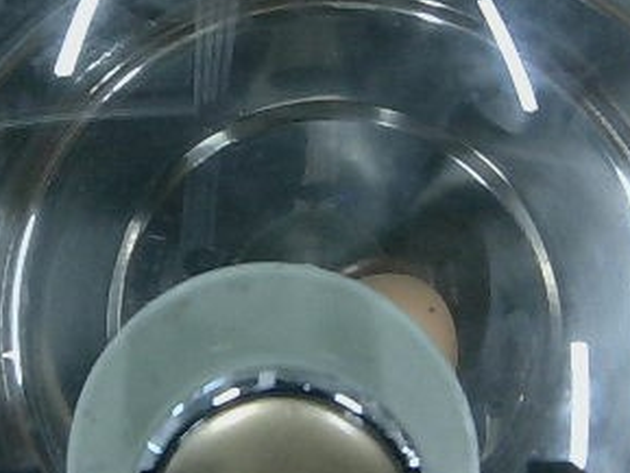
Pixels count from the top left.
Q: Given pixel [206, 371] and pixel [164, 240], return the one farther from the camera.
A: Pixel [164, 240].
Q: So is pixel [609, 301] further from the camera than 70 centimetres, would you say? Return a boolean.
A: False
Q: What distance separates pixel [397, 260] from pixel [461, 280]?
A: 1.9 centimetres.
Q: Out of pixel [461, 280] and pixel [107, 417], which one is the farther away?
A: Pixel [461, 280].
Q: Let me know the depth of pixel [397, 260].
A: 30.1 centimetres.
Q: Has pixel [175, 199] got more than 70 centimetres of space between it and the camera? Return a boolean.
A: False
